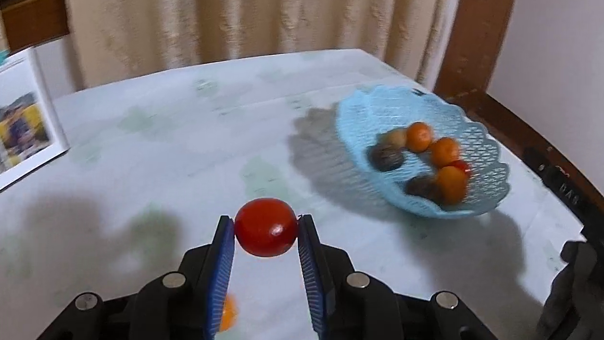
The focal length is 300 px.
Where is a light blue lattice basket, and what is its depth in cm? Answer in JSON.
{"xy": [366, 114], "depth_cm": 35.7}
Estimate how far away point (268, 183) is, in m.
0.298
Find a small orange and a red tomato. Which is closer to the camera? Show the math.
Small orange: at (419, 133), depth: about 32.7 cm
Red tomato: at (264, 222), depth: about 12.0 cm
Comparison: 12.0 < 32.7
Closer to the camera: red tomato
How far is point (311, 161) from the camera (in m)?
0.326
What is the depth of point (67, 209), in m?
0.249
